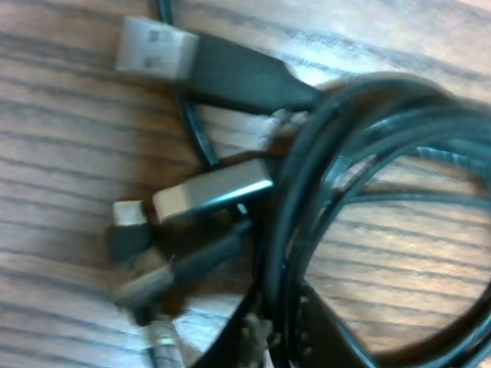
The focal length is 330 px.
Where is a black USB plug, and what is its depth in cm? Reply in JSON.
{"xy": [228, 76], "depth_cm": 8.2}
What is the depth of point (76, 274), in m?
0.09
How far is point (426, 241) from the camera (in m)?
0.11
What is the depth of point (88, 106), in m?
0.08
